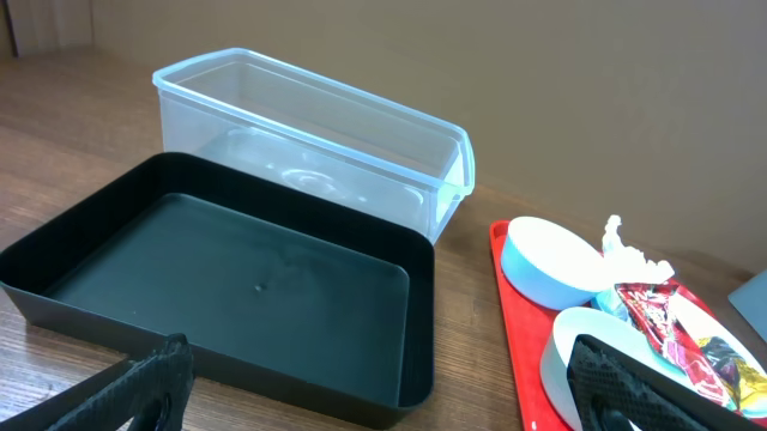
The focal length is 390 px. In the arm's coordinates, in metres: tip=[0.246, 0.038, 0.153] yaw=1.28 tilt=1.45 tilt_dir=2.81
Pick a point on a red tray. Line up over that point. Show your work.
Red tray: at (529, 319)
Going straight down, the gripper lands: below the image
Gap right in the image ≈ 0.208 m
Gap up in the image ≈ 0.209 m
Image right, in the arm's axes = (cos(yaw), sin(yaw)) = (cos(1.28), sin(1.28)) = (0.287, 0.958)
Image up, in the arm's axes = (-sin(yaw), cos(yaw)) = (-0.958, 0.287)
Move = gap right · image right + gap up · image up = 0.208 · (0.287, 0.958) + 0.209 · (-0.958, 0.287) = (-0.141, 0.259) m
Goal = tip + move = (0.246, 0.038) + (-0.141, 0.259) = (0.105, 0.297) m
Distance to move = √((-0.141)² + 0.259²) = 0.295 m
Lined up already (within 0.02 m)? 0.295 ≥ 0.02, so no
